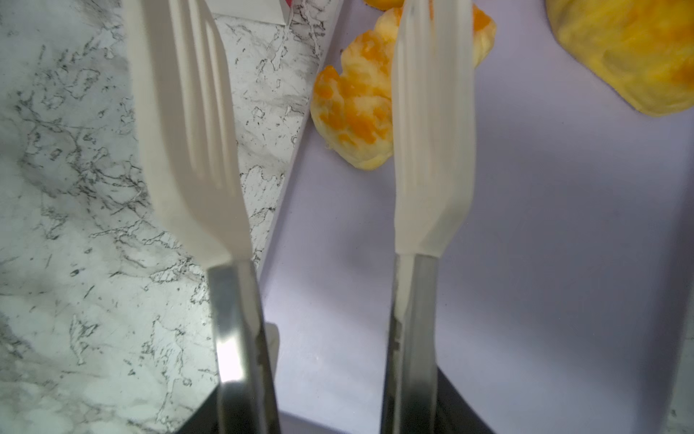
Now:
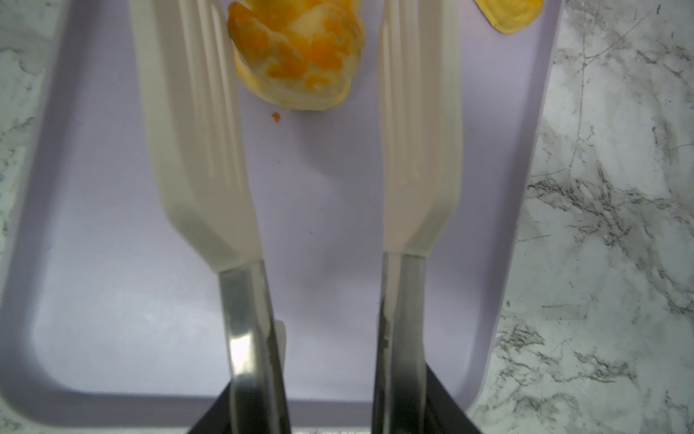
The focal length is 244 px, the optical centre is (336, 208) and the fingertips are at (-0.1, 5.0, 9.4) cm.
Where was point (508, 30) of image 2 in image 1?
[657, 114]
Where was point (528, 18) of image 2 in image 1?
[685, 105]
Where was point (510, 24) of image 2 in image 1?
[662, 110]
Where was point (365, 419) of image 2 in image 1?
out of view
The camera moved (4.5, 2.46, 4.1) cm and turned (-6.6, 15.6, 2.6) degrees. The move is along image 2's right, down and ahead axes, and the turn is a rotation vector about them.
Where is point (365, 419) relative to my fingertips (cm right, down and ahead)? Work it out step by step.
Same point in image 1: out of view, so can't triangulate
Depth ≈ 15.3 cm
Right of the camera ≈ 1.8 cm
Down from the camera ≈ 12.5 cm
From the fingertips = (right, down, depth) − fingertips = (1.8, 12.5, 15.3) − (-0.1, 5.0, 9.4) = (1.9, 7.5, 5.9) cm
If I closed now, would that point be between the fingertips? no
